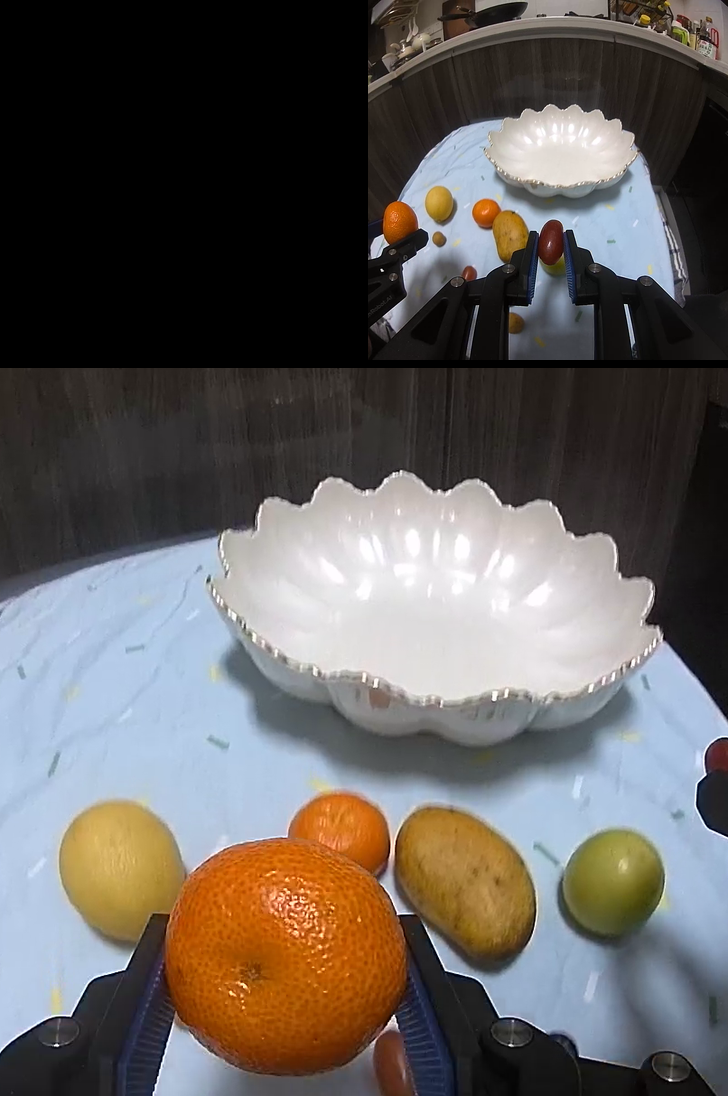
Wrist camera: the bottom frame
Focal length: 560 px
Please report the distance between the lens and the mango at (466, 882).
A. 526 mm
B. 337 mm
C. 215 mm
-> C
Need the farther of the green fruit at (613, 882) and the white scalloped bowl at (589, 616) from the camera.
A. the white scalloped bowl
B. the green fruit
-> A
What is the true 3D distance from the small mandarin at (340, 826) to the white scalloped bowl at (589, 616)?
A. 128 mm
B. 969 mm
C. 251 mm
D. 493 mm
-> C
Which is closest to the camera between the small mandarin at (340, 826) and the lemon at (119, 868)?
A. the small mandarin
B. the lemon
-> B
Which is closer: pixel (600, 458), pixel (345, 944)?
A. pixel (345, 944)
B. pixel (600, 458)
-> A
